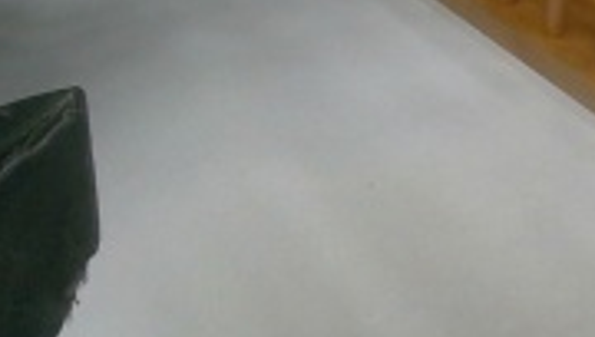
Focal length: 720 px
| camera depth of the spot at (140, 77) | 13.2 inches |
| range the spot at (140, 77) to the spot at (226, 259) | 4.5 inches |
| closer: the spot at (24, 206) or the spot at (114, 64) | the spot at (24, 206) |
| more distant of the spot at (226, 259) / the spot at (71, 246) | the spot at (226, 259) |
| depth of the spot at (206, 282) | 10.2 inches |
